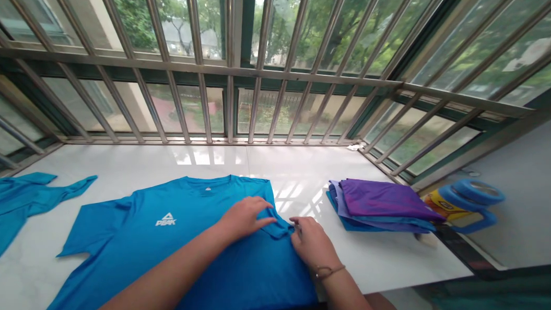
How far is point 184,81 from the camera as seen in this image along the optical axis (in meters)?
0.571

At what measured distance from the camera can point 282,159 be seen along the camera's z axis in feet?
3.241

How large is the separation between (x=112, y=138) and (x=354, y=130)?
123.0 centimetres

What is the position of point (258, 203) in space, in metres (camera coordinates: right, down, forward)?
(-0.048, 0.167, 0.435)

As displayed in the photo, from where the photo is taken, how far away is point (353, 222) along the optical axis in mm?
523

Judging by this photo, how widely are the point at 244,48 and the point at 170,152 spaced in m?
0.642

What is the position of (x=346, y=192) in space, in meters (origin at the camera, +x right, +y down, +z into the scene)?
(0.214, 0.150, 0.528)

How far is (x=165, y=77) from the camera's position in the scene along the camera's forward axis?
1.783 ft

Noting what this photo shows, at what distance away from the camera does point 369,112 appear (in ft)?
2.926

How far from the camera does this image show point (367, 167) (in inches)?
34.70

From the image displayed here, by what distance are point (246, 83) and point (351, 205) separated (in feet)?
2.257

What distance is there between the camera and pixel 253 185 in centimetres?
61.2

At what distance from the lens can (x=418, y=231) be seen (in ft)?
1.720

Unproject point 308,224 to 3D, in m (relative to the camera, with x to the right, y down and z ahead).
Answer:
(0.081, 0.234, 0.441)

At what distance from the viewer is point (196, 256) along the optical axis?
0.293 m

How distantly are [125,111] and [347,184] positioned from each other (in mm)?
878
